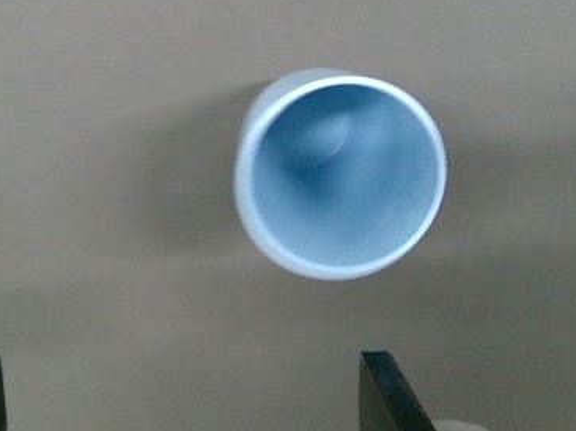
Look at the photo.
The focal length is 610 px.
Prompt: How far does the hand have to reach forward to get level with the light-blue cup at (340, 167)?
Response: Roughly 15.9 cm.

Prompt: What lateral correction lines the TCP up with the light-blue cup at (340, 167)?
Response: Right: 7.2 cm.

